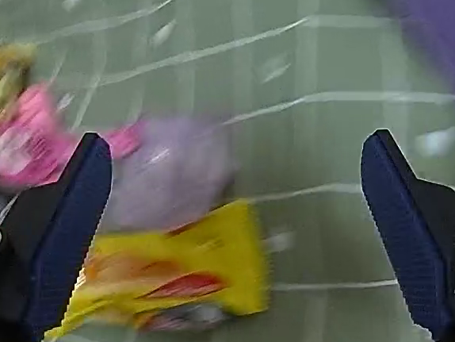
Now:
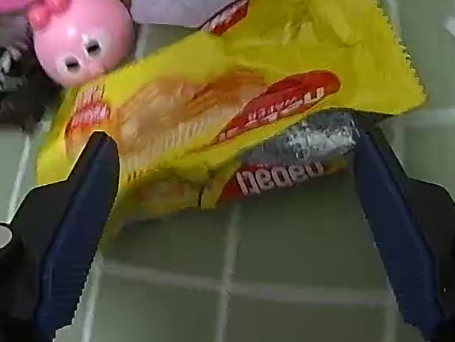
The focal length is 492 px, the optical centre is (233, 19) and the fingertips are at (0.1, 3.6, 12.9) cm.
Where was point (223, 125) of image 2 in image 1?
[153, 288]
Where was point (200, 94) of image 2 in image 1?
[145, 268]
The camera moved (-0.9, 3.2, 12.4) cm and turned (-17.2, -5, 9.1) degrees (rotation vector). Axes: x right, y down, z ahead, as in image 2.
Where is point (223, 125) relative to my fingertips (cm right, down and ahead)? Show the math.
Same point in image 1: (153, 288)
Lens distortion: too large to triangulate
Depth by eye ≈ 12.6 cm
Right of the camera = (x - centre x) × depth / focal length = (223 - 233) × 12.6 / 492 = -0.3 cm
Down from the camera = (y - centre y) × depth / focal length = (125 - 19) × 12.6 / 492 = 2.7 cm
Offset = (right, down, depth) - fingertips = (-0.3, 2.7, 12.6) - (0.1, 3.6, 12.9) = (-0.4, -0.9, -0.3) cm
Between the fingers? yes
